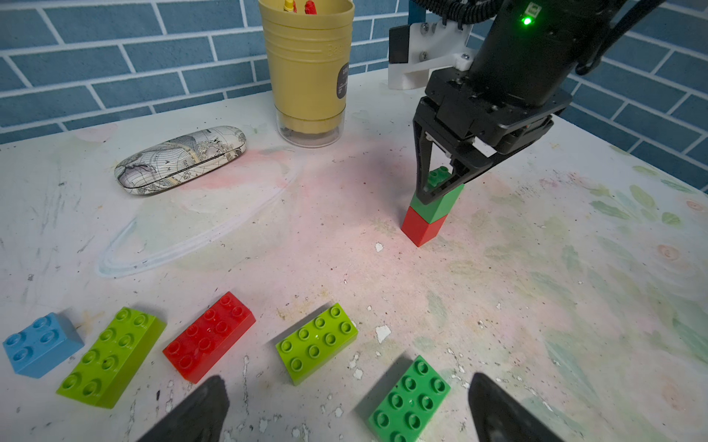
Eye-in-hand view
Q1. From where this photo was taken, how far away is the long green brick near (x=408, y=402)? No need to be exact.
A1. 19 centimetres

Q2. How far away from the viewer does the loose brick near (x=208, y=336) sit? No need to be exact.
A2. 21 centimetres

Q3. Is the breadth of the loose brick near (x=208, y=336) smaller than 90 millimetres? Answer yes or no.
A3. yes

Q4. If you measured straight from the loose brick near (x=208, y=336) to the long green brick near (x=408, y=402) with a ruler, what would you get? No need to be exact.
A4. 17 centimetres

